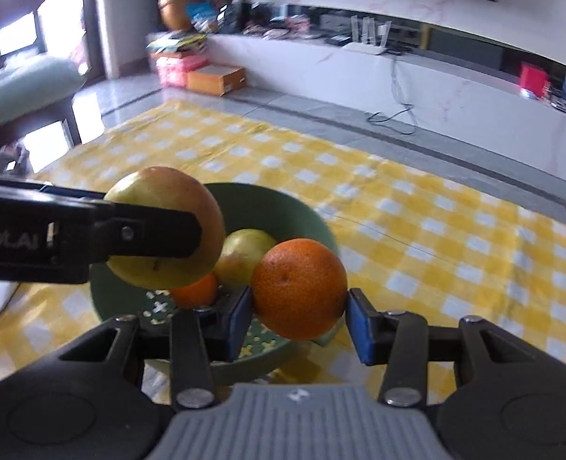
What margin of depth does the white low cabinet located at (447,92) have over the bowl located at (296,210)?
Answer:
109.1 cm
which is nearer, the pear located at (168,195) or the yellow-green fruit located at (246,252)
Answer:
The pear
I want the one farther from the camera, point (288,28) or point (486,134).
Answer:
Point (288,28)
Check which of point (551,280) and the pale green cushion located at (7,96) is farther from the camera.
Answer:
The pale green cushion located at (7,96)
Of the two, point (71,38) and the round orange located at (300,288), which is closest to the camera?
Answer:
The round orange located at (300,288)
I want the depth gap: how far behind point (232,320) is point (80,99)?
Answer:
196.7 cm
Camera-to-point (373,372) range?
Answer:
27.5 cm
